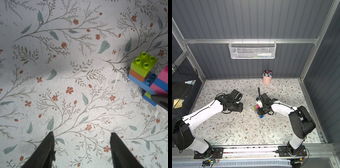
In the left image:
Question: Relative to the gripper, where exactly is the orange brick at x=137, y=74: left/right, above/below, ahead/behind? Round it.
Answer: right: 0.11 meters, up: 0.02 meters, forward: 0.12 meters

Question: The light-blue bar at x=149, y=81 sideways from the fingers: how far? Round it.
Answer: right: 0.13 meters

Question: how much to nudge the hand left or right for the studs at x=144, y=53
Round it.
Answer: right: 0.11 meters

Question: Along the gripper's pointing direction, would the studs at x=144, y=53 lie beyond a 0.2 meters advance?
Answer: no

